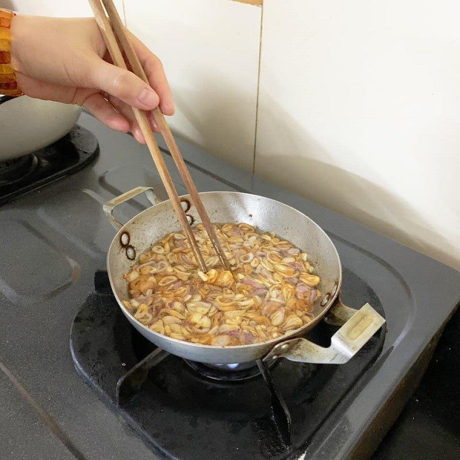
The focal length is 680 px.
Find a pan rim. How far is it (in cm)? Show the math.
Location: (229, 347)
Opposite edges: (108, 271), (337, 295)
Span in pixels = sqrt((337 - 108)^2 + (295 - 271)^2) = 230 px
Real span ≈ 20.0 cm
Distance = focal length * real span / span in pixels = 680 * 20.0 / 230 = 59.1 cm
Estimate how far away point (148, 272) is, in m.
0.71
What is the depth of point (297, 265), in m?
0.72
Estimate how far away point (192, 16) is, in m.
0.82
